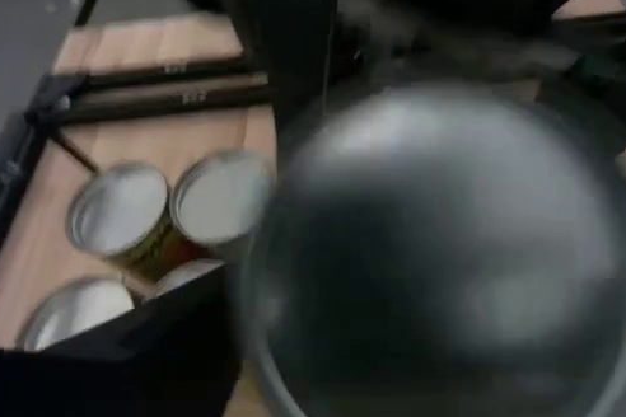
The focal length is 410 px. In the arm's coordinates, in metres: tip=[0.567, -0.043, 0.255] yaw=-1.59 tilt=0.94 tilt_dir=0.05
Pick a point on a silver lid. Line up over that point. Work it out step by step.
Silver lid: at (453, 253)
Going straight down, the gripper lands at: (411, 278)
Offset right in the image ≈ 0.008 m
Offset up in the image ≈ -0.012 m, after correcting for the viewing angle (in raw pixels, the point is above the landing spot)
Image right, in the arm's axes = (cos(yaw), sin(yaw)) = (cos(-1.59), sin(-1.59)) = (-0.019, -1.000)
Image up, in the arm's axes = (-sin(yaw), cos(yaw)) = (1.000, -0.019)
Move = offset right × image right + offset up × image up = 0.008 × (-0.019, -1.000) + (-0.012) × (1.000, -0.019) = (-0.012, -0.008) m
New position = tip + move = (0.567, -0.043) + (-0.012, -0.008) = (0.555, -0.051) m
Length of the move = √((-0.012)² + (-0.008)²) = 0.014 m
Lined up already (within 0.02 m)? 0.014 < 0.02, so yes
